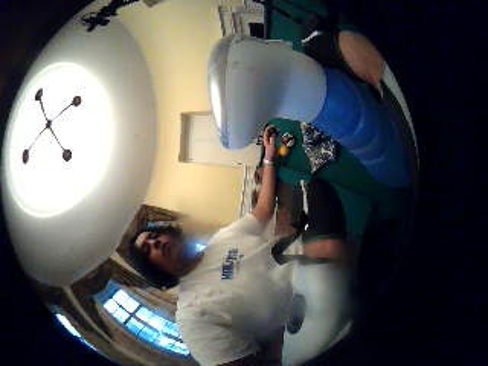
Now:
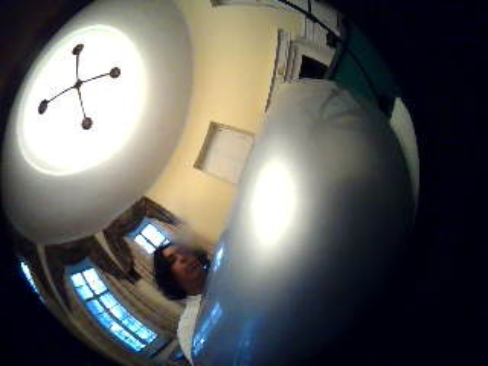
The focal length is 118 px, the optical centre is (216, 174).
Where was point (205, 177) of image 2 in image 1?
[193, 168]
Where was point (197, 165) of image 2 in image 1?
[182, 159]
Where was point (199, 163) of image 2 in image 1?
[183, 157]
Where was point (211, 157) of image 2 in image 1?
[192, 147]
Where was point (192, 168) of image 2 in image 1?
[178, 163]
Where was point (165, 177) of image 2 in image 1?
[156, 180]
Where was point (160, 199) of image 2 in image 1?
[158, 201]
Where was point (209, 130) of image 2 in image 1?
[182, 122]
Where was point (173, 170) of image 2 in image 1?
[161, 171]
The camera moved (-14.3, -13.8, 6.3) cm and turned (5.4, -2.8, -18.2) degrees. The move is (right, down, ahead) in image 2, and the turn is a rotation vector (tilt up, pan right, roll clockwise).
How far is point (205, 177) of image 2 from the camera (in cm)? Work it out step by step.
Match in image 1: (193, 168)
Lens distortion: small
Without the rotation = (193, 168) rotated by (-5.4, 2.8, 18.2) degrees = (200, 173)
Parallax in x = 200 - 205 = -5 px, too small to triangulate
Estimated depth ≈ 319.2 cm
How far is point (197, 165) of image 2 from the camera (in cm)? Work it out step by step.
Match in image 1: (182, 159)
Lens distortion: small
Without the rotation = (182, 159) rotated by (-5.4, 2.8, 18.2) degrees = (193, 161)
Parallax in x = 193 - 197 = -4 px, too small to triangulate
Estimated depth ≈ 351.5 cm
